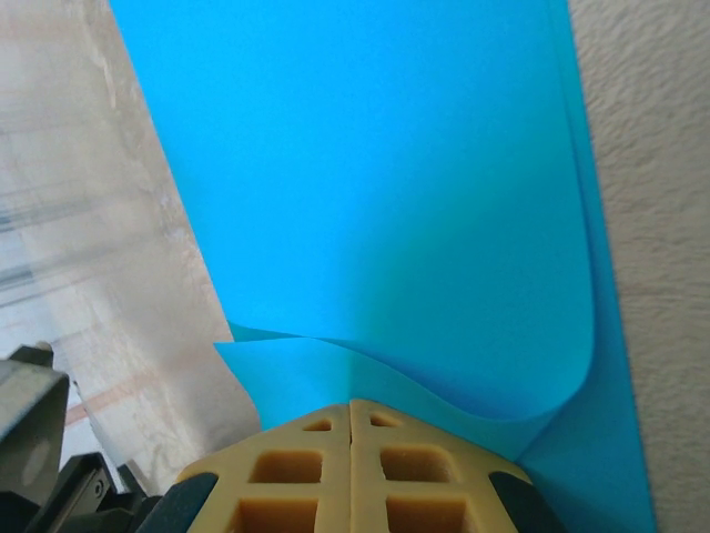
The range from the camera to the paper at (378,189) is 68 millimeters.
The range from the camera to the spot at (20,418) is 97 millimeters.
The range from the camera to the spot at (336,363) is 93 millimeters.
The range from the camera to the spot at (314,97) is 71 millimeters.
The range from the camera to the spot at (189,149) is 109 millimeters.
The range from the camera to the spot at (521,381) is 60 millimeters.
